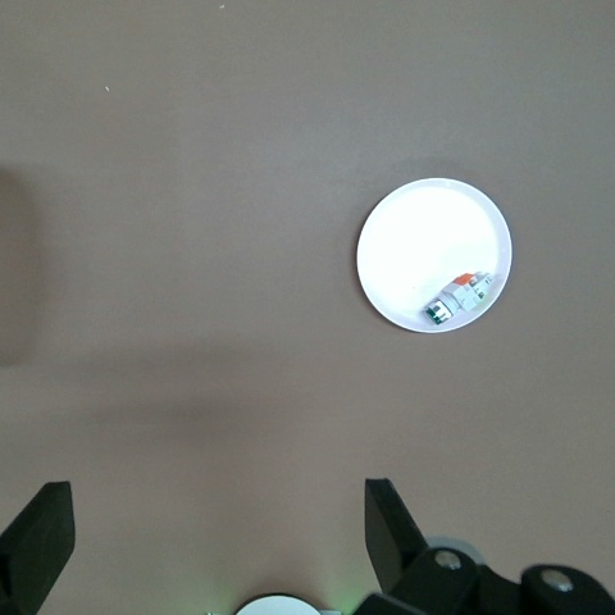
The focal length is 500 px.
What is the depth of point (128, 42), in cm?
59.1
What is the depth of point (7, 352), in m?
0.642
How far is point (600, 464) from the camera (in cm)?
63.5
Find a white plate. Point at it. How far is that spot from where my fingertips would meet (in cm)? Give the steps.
Where the fingertips would meet: pixel (218, 490), depth ≈ 16.4 cm
White plate: pixel (434, 231), depth ≈ 60.1 cm
Ahead = object depth - fingertip depth = 60.1 - 16.4 = 43.7 cm
Right of the fingertips ≈ 23.4 cm
Down from the fingertips ≈ -15.5 cm
Total distance = sqrt(ahead^2 + right^2 + down^2) = sqrt(43.7^2 + 23.4^2 + (-15.5)^2) = 51.9 cm
